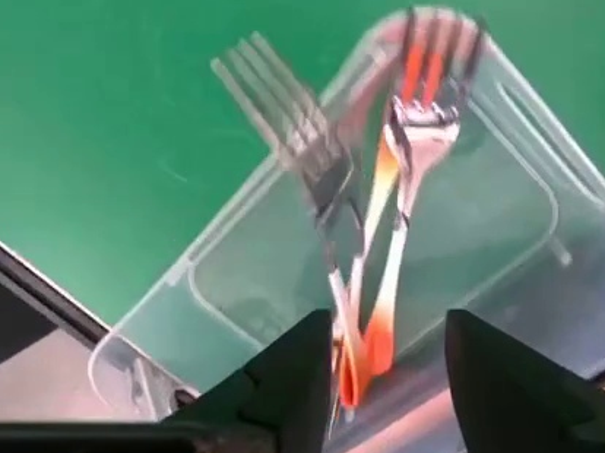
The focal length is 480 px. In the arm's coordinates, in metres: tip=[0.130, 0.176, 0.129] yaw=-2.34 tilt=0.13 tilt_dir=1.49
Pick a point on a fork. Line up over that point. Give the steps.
Fork: at (275, 100)
Where the gripper would land: (396, 173)
Offset right in the picture ≈ -0.057 m
Offset up in the picture ≈ 0.033 m
Picture right, in the arm's axes = (cos(yaw), sin(yaw)) = (cos(-2.34), sin(-2.34)) = (-0.696, -0.718)
Picture up, in the arm's axes = (-sin(yaw), cos(yaw)) = (0.718, -0.696)
Move = offset right · picture right + offset up · picture up = -0.057 · (-0.696, -0.718) + 0.033 · (0.718, -0.696) = (0.063, 0.018) m
Goal = tip + move = (0.130, 0.176) + (0.063, 0.018) = (0.193, 0.194) m
Length of the move = √(0.063² + 0.018²) = 0.066 m
Lined up before moving (within 0.02 m)? 0.066 ≥ 0.02, so no
